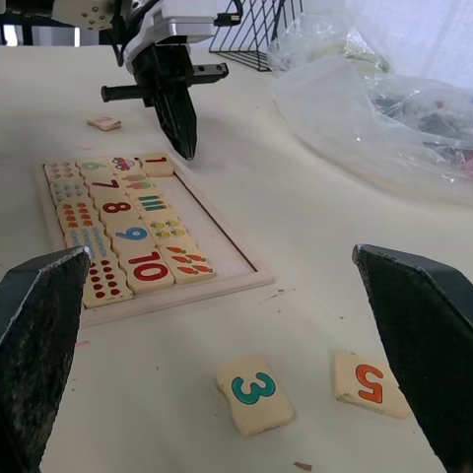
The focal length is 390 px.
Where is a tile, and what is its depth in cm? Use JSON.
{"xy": [260, 406], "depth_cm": 17.6}
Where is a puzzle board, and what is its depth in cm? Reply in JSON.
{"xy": [199, 232], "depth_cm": 29.1}
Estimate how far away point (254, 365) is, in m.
0.20
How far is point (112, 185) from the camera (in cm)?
32.5
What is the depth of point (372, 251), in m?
0.09
